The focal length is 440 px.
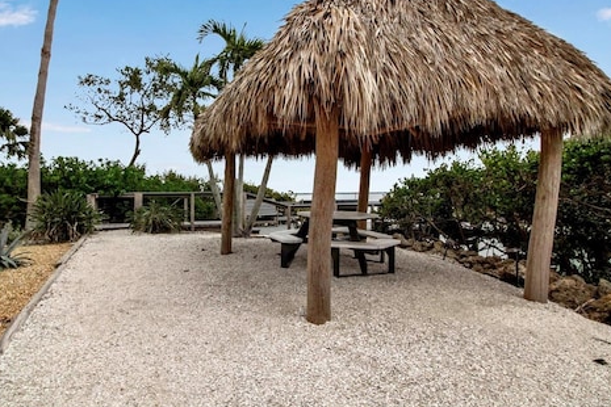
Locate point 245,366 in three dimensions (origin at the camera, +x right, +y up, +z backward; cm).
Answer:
(-47, -125, -337)

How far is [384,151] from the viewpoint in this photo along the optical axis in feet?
29.9

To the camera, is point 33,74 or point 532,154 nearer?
point 532,154

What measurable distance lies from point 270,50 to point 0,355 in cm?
361

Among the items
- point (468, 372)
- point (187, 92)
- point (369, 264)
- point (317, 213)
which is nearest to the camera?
point (468, 372)

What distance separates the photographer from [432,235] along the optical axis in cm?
958

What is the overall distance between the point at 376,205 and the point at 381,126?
22.8 feet

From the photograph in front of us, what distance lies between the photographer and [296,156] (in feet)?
32.3

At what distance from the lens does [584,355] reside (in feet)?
13.0

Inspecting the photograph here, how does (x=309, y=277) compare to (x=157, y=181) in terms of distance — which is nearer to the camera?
(x=309, y=277)

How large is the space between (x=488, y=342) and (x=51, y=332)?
3.97 metres

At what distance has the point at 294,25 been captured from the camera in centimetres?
428

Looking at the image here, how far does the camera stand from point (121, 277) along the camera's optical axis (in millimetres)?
6131

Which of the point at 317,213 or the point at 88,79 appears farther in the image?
the point at 88,79

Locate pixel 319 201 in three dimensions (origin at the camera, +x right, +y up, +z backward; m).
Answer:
(0.13, 0.02, -4.23)

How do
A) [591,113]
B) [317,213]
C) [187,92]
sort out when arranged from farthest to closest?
1. [187,92]
2. [591,113]
3. [317,213]

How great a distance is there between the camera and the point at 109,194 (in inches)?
459

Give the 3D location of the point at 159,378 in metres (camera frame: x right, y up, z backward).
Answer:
(-1.06, -1.27, -3.16)

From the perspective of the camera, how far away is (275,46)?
4321 millimetres

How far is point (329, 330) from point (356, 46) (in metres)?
2.57

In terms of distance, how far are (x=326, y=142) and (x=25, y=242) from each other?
27.7 feet

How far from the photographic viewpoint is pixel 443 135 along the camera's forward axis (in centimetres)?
774

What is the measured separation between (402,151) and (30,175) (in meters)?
9.58
